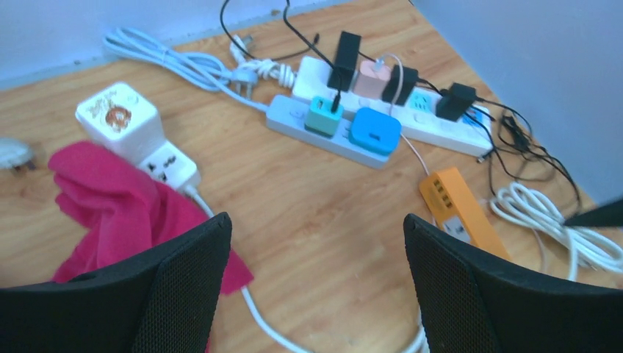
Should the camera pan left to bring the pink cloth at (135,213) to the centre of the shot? Yes.
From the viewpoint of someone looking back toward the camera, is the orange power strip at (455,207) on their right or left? Left.
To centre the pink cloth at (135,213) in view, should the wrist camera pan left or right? Left.
